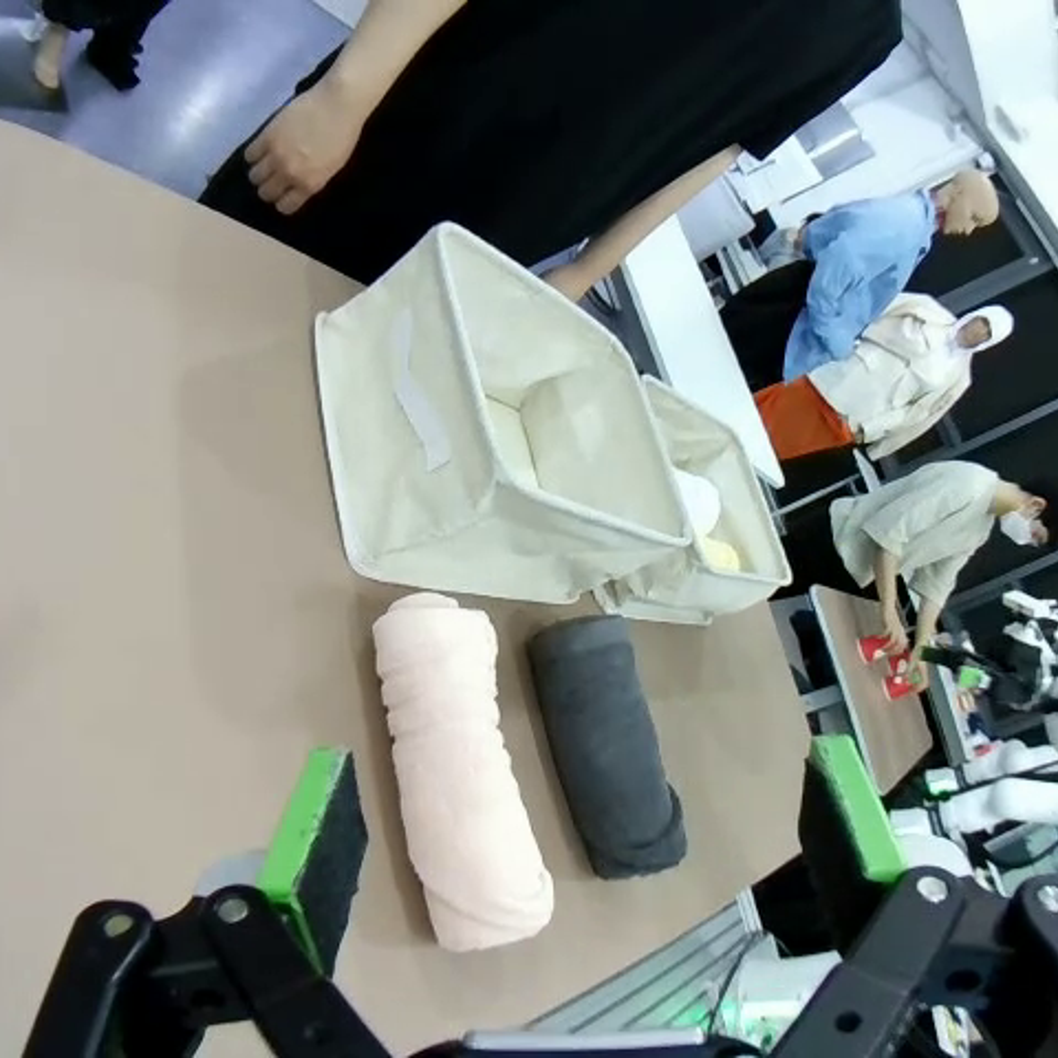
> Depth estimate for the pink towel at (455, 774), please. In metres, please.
0.435 m
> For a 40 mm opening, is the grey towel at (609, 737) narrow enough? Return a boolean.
false
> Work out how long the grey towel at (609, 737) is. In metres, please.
0.201 m
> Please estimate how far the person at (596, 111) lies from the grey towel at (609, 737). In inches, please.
20.4 in
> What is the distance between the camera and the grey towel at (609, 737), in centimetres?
58.4 cm
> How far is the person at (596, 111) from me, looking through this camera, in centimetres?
62.4 cm
